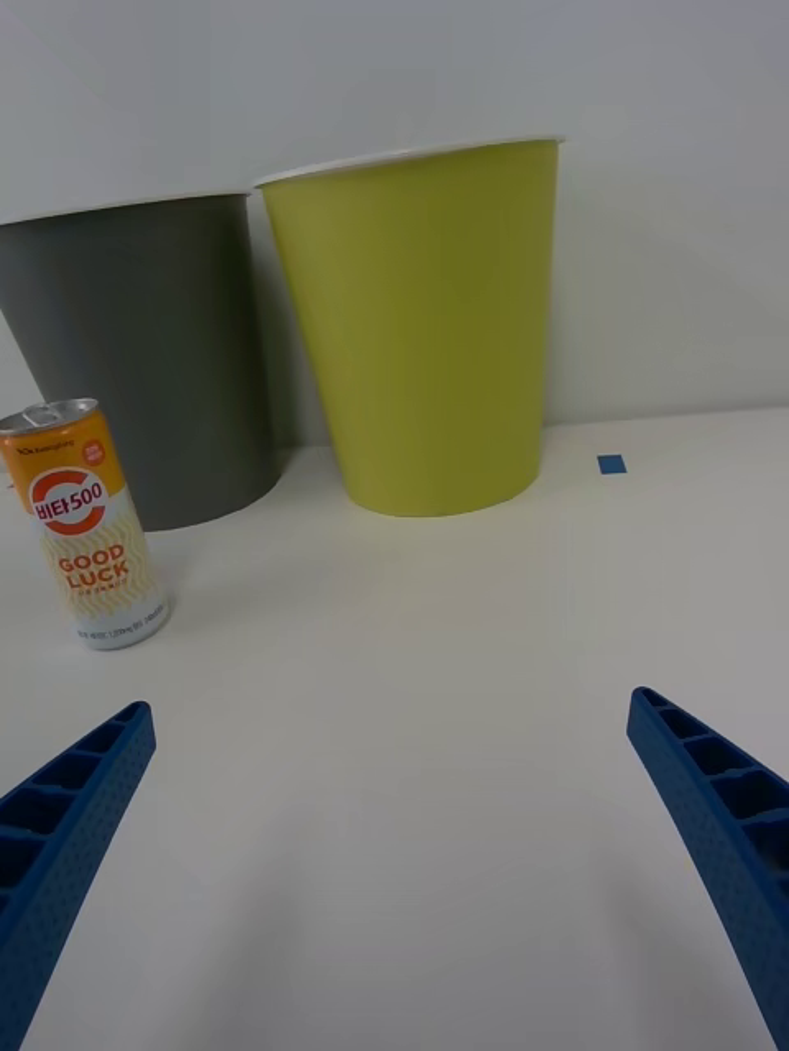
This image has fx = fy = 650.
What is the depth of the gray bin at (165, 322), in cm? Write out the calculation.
Real span ≈ 23.2 cm
Edge pixels: (118, 207), (153, 530)
Apparent span = √((153 − 118)² + (530 − 207)²) = 325 px
Depth = focal length × real span / apparent span = 650 × 23.2 / 325 = 46.4 cm
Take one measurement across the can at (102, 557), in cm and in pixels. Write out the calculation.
Real span ≈ 14.0 cm
Edge pixels: (40, 404), (137, 641)
Apparent span = √((137 − 40)² + (641 − 404)²) = 256 px
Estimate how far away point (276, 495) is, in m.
0.544
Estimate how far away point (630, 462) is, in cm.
50.9
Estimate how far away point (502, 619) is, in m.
0.348
